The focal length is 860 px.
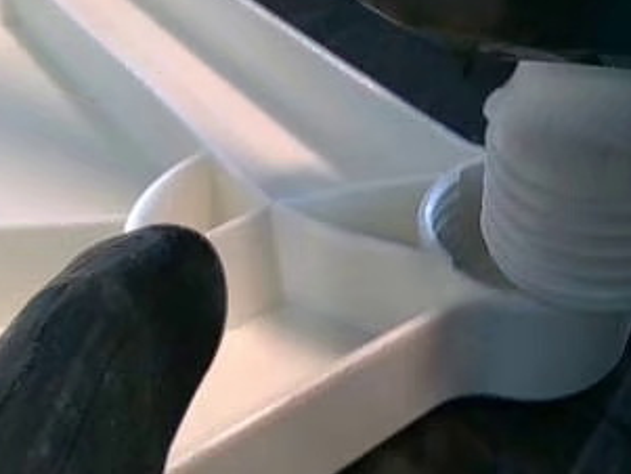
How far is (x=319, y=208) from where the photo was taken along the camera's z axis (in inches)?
7.62

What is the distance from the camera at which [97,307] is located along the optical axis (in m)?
0.078

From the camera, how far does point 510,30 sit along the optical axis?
12.6 cm

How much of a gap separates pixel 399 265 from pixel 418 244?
1.6cm

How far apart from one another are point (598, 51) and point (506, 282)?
0.200 feet

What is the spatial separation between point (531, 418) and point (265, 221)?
7.0 centimetres

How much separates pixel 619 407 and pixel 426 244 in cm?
5.2

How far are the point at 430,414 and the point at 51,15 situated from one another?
0.630ft

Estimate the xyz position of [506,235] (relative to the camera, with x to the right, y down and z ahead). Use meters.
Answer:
(0.038, 0.000, 0.167)

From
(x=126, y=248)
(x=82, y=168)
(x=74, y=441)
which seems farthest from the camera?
(x=82, y=168)

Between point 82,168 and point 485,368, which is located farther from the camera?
point 82,168

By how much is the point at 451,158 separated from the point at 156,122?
85 mm

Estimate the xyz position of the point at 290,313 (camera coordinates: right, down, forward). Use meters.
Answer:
(-0.005, 0.017, 0.194)

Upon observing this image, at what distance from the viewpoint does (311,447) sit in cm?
15.8

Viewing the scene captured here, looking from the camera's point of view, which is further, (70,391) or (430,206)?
(430,206)

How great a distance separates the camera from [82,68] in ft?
0.896

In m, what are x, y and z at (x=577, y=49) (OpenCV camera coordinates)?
(0.039, -0.028, 0.123)

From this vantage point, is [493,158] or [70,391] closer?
[70,391]

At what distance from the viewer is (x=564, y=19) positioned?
121mm

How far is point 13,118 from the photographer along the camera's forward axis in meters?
0.263

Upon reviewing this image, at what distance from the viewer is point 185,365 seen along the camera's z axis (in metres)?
0.094

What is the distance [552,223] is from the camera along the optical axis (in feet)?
0.522

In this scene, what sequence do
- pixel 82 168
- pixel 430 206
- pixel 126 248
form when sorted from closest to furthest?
1. pixel 126 248
2. pixel 430 206
3. pixel 82 168
